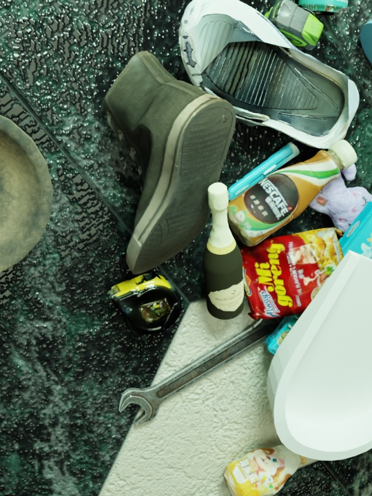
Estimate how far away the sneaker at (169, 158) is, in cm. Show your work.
Edge pixels: (138, 52), (170, 258)
Real size parallel to the image plane ≈ 22.2 cm
Size in pixels = √((170 − 138)² + (258 − 52)²) = 208 px
Focal length ≈ 630 px
Depth = focal length × real size / size in pixels = 630 × 22.2 / 208 = 67.2 cm
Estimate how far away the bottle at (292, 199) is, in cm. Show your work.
Edge pixels: (231, 230), (353, 148)
Real size parallel to the image plane ≈ 17.2 cm
Size in pixels = √((353 − 231)² + (230 − 148)²) = 147 px
Depth = focal length × real size / size in pixels = 630 × 17.2 / 147 = 73.7 cm
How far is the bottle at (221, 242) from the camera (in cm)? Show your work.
Edge pixels: (217, 182), (226, 319)
Real size parallel to the image plane ≈ 15.3 cm
Size in pixels = √((226 − 217)² + (319 − 182)²) = 137 px
Depth = focal length × real size / size in pixels = 630 × 15.3 / 137 = 70.4 cm
